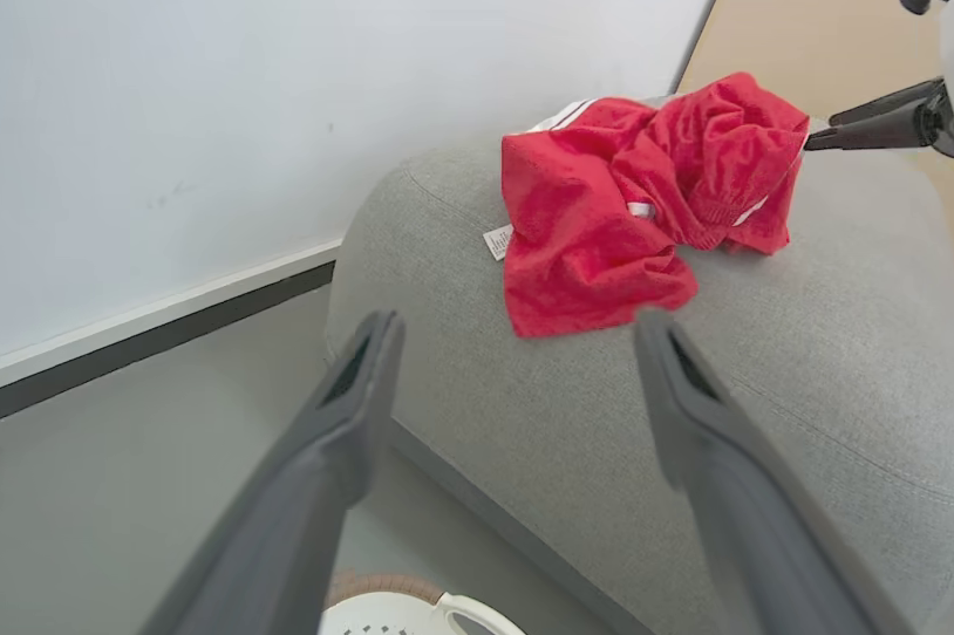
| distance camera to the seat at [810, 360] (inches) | 16 |
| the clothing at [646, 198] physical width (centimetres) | 21 |
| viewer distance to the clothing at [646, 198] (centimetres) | 41 |
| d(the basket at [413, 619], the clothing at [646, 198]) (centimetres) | 34 |
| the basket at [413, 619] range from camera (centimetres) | 39 |
